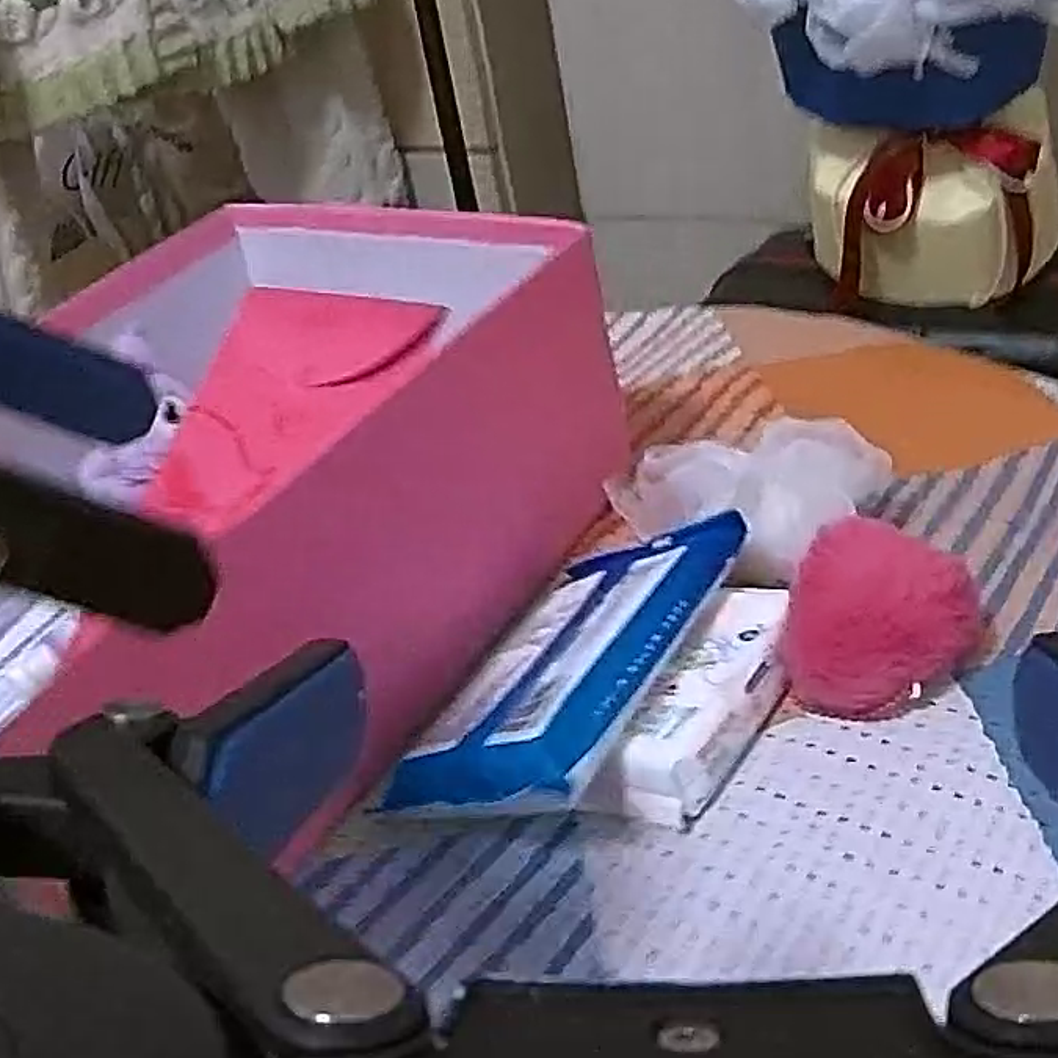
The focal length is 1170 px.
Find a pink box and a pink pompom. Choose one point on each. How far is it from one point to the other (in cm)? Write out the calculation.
Pink box: pixel (420, 525), depth ~ 35.8 cm
Pink pompom: pixel (883, 616), depth ~ 33.6 cm
Difference across the image ~ 14.2 cm
Depth difference = 35.8 - 33.6 = 2.2 cm
Distance = sqrt(difference across the image**2 + depth difference**2) = sqrt(14.2**2 + 2.2**2) = 14.4 cm
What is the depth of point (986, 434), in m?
0.498
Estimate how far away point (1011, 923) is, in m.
0.278
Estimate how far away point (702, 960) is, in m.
0.285
